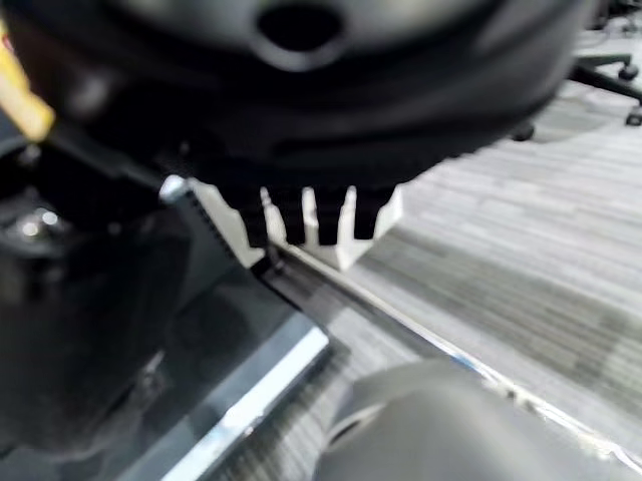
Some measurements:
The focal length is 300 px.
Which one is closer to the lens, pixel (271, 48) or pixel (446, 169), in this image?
pixel (271, 48)

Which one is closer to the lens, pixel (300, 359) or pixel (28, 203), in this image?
pixel (28, 203)

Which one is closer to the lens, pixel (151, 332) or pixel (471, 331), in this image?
pixel (151, 332)

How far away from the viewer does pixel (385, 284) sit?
72.3 centimetres

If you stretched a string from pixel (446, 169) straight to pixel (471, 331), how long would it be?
52.0 centimetres

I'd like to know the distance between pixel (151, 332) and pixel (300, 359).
45.9 centimetres

